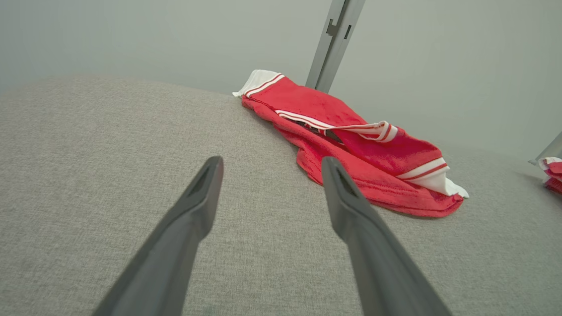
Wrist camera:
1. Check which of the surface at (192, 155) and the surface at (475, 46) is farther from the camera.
My answer is the surface at (475, 46).
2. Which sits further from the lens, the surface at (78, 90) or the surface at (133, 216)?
The farther one is the surface at (78, 90).
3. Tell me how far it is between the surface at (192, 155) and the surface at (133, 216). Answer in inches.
About 3.5 in apart.
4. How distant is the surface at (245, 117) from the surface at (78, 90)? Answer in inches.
They're about 9.4 in apart.
